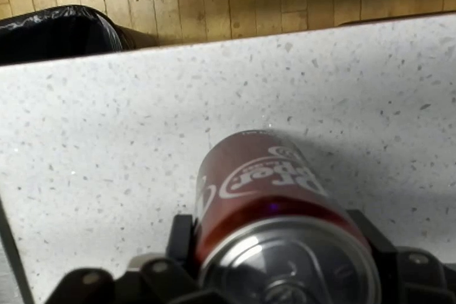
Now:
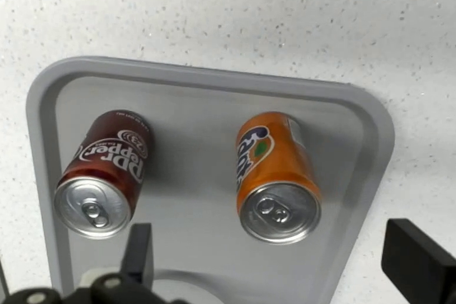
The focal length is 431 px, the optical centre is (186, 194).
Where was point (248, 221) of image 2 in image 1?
out of view
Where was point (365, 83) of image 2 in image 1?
out of view
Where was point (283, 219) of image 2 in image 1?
out of view
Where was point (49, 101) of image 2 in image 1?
out of view
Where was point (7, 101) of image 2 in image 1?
out of view
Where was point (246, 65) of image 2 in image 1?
hidden
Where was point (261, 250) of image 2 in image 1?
out of view
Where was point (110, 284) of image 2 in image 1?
on the gripper
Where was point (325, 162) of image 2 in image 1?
out of view
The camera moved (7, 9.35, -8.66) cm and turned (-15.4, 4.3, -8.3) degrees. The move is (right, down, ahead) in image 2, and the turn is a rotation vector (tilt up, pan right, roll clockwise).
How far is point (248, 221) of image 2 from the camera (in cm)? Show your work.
In image 1: out of view, so can't triangulate
Depth ≈ 29.4 cm
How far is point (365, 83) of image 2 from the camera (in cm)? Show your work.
In image 1: out of view, so can't triangulate
Depth ≈ 33.6 cm
